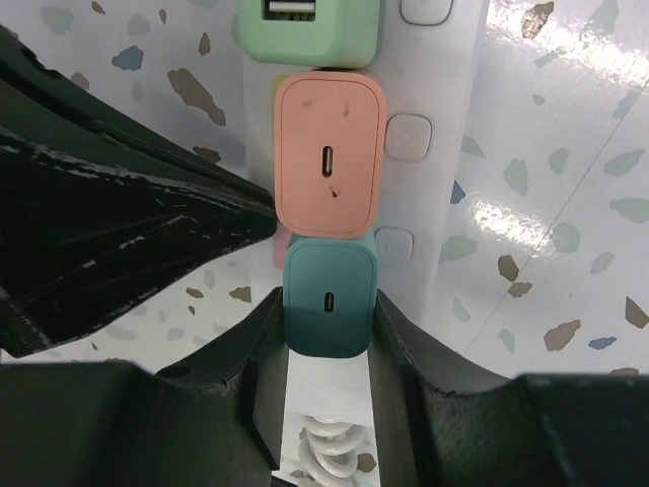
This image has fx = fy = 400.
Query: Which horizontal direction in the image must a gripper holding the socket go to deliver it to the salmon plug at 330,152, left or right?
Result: left
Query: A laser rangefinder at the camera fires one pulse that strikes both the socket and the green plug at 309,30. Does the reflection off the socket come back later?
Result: yes
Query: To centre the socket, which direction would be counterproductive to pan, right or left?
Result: left
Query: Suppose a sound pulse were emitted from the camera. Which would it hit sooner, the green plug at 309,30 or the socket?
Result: the green plug
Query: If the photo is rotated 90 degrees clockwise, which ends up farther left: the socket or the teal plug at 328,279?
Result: the teal plug
